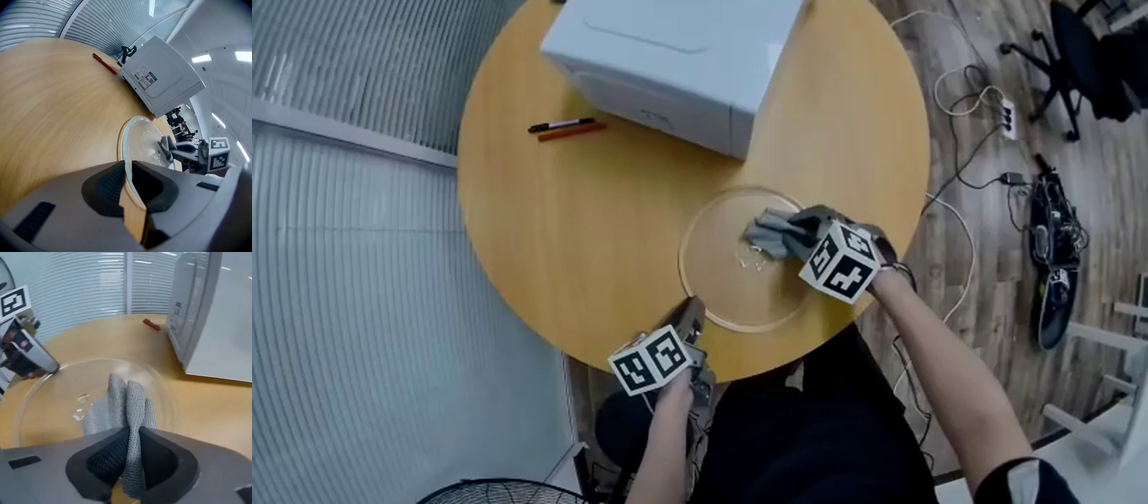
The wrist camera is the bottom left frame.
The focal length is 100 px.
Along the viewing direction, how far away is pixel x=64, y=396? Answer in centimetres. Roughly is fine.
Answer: 16 cm.
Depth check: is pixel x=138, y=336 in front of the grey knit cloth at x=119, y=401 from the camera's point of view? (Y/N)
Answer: N.
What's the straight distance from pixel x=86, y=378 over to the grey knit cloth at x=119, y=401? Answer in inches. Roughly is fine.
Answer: 4 in.
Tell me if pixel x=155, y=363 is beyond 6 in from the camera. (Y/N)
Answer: Y.
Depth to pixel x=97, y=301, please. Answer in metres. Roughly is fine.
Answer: 0.59 m.
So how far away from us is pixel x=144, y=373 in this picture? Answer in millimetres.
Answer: 194 mm.
